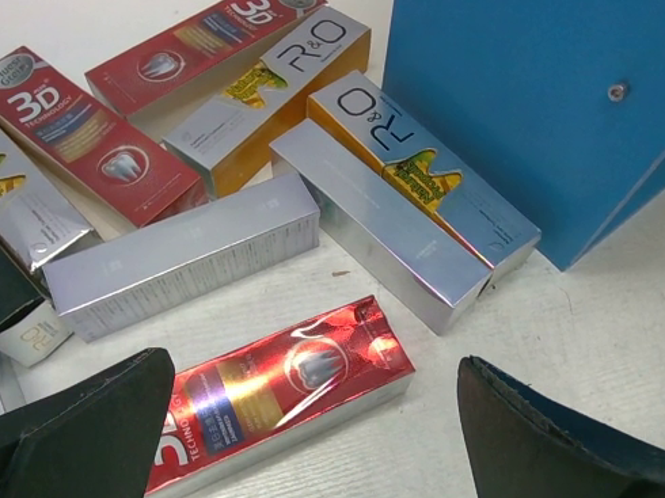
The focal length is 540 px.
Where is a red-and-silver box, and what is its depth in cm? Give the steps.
Location: (259, 399)
Edge pixels: (237, 349), (282, 448)
Apparent size = sqrt((282 - 237)^2 + (448 - 349)^2) = 109 px
True size: about 6.0 cm
Depth = focal length * true size / apparent size = 540 * 6.0 / 109 = 29.7 cm
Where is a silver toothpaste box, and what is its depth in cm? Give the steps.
Location: (111, 285)
Edge pixels: (57, 307), (315, 204)
Apparent size = sqrt((315 - 57)^2 + (307 - 204)^2) = 278 px
True size: about 16.6 cm
Depth = focal length * true size / apparent size = 540 * 16.6 / 278 = 32.2 cm
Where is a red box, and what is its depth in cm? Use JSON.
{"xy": [87, 143], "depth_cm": 36.4}
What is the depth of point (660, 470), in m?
0.073
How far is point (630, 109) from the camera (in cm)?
26.7
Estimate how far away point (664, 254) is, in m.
0.382
